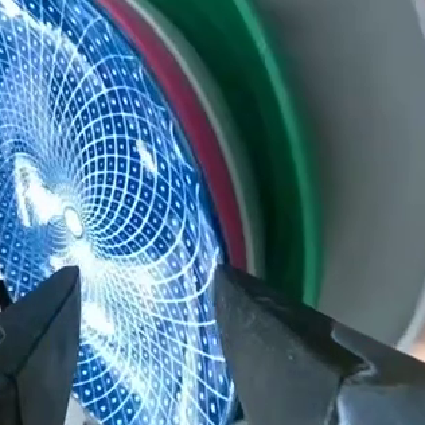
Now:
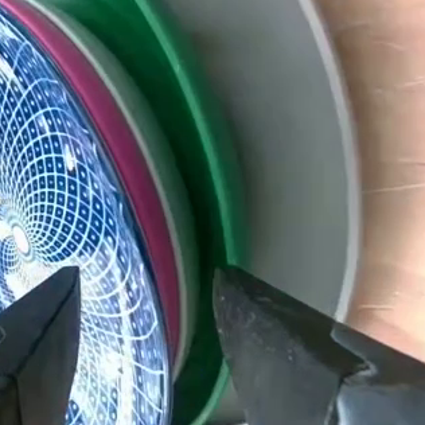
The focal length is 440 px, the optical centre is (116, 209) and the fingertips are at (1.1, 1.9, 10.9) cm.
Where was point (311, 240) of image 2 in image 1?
[393, 228]
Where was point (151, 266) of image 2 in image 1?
[225, 247]
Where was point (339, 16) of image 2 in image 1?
out of view
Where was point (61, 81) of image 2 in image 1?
[135, 56]
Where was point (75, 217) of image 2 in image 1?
[136, 199]
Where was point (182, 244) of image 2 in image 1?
[252, 227]
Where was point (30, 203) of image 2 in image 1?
[86, 185]
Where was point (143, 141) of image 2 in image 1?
[218, 120]
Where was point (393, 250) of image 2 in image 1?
out of view
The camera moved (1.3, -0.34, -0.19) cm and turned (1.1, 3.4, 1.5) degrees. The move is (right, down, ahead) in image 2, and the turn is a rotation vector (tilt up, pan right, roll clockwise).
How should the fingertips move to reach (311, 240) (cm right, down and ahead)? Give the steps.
Match in image 1: (393, 228)
Lens distortion: small
Without the rotation = (393, 228) rotated by (-1.1, -3.4, -1.5) degrees = (359, 229)
Shift in x = 359 − 311 = 48 px
Pixels from centre = 359 − 116 = 243 px
Depth = (focal length × move right − pixels from centre × move ahead) / shift = (440 × 1.3 − 243 × (-0.19)) / 48 = (572 − (-46.17)) / 48 = 618.17 / 48 = 12.9 cm
Right of the camera = (x − centre x) × depth / focal length = (311 − 116) × 12.9 / 440 = 5.7 cm
Down from the camera = (y − centre y) × depth / focal length = (240 − 209) × 12.9 / 440 = 0.9 cm
From the fingertips = (right, down, depth) − fingertips = (5.7, 0.9, 12.9) − (1.1, 1.9, 10.9) = (4.6, -1.0, 2.0) cm
Between the fingers? no
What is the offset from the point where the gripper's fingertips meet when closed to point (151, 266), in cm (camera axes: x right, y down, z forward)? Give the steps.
Match in image 1: (225, 247)
Lens distortion: small
Without the rotation = (225, 247) rotated by (-1.1, -3.4, -1.5) degrees = (199, 252)
Shift in x = 199 − 151 = 48 px
Pixels from centre = 199 − 116 = 83 px
Depth = (focal length × move right − pixels from centre × move ahead) / shift = (440 × 1.3 − 83 × (-0.19)) / 48 = (572 − (-15.77)) / 48 = 587.77 / 48 = 12.2 cm
Right of the camera = (x − centre x) × depth / focal length = (151 − 116) × 12.2 / 440 = 1.0 cm
Down from the camera = (y − centre y) × depth / focal length = (266 − 209) × 12.2 / 440 = 1.6 cm
From the fingertips = (right, down, depth) − fingertips = (1.0, 1.6, 12.2) − (1.1, 1.9, 10.9) = (-0.1, -0.3, 1.3) cm
Between the fingers? maybe
